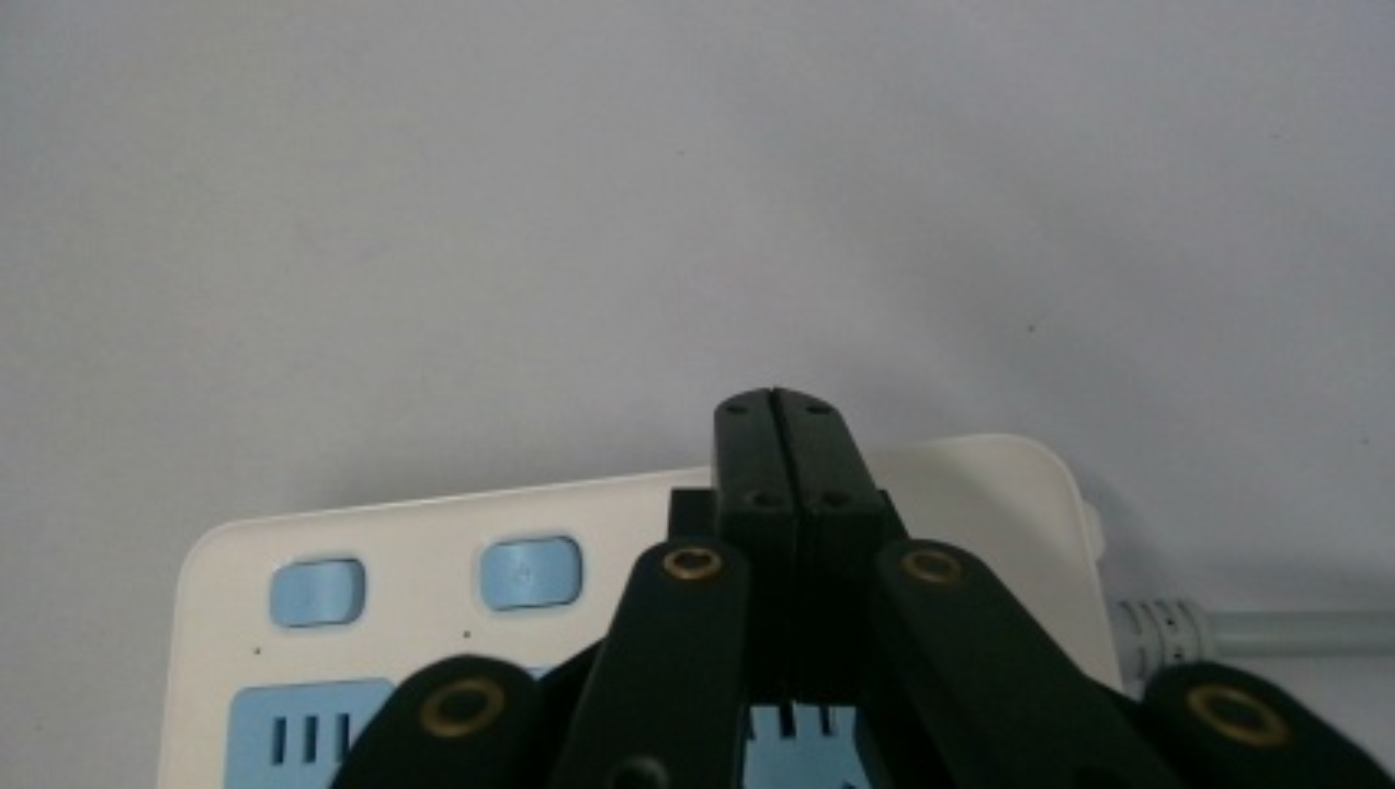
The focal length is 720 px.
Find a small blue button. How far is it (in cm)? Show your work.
Position in the image: (528, 573)
Opposite edges: (478, 573), (580, 573)
Size in pixels = 580 − 478 = 102 px
Real size ≈ 1.8 cm
Distance from the camera = focal length × real size / size in pixels = 720 × 1.8 / 102 = 12.7 cm
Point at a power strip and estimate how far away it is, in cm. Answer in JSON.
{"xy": [409, 576], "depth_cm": 12.8}
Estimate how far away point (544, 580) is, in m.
0.12
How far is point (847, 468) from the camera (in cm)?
8.1
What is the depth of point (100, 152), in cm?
20.9
